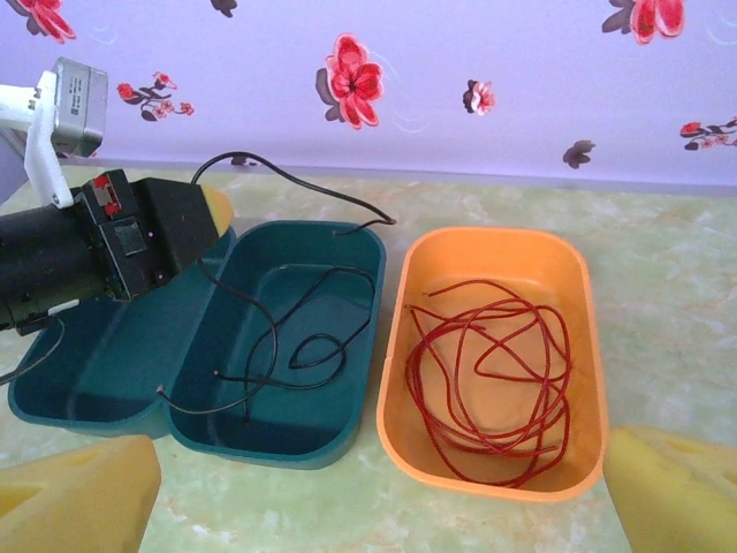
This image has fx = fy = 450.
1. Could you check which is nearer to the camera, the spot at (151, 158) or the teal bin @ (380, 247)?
The teal bin @ (380, 247).
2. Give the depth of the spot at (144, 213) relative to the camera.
264 millimeters.
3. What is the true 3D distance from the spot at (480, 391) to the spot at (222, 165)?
523 millimeters.
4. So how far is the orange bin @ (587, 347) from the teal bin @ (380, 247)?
204 millimeters.
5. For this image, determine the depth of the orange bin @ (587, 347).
355 millimeters.
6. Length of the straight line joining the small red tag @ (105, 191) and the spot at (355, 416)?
223 millimeters.
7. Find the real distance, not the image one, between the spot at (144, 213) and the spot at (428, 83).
389 millimeters.
